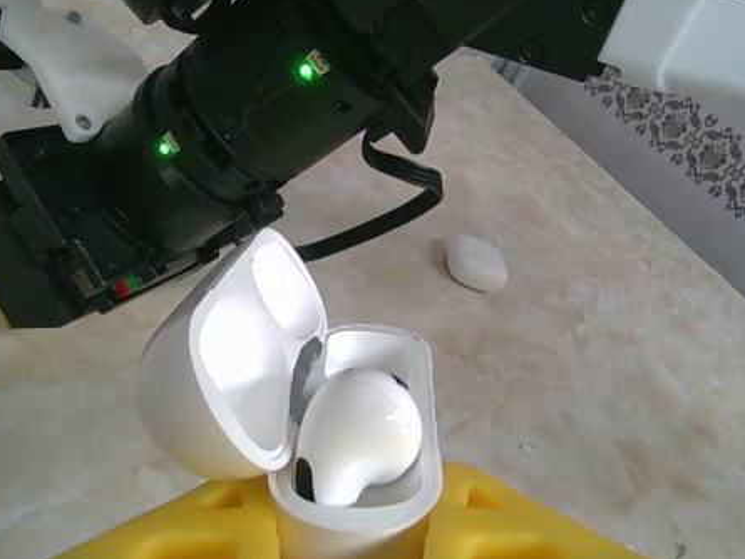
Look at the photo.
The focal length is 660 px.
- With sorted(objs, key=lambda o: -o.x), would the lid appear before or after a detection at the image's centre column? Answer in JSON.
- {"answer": "after"}
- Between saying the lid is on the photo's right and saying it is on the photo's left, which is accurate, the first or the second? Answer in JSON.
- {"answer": "the second"}
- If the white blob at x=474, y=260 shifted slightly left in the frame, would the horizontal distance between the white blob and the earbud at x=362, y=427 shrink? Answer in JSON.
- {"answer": "yes"}
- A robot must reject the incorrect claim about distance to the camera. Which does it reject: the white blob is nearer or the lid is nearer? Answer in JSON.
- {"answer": "the white blob is nearer"}
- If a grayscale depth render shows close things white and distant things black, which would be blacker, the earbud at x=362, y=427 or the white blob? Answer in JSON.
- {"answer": "the white blob"}
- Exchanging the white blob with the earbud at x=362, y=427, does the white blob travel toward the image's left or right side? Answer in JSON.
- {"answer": "left"}
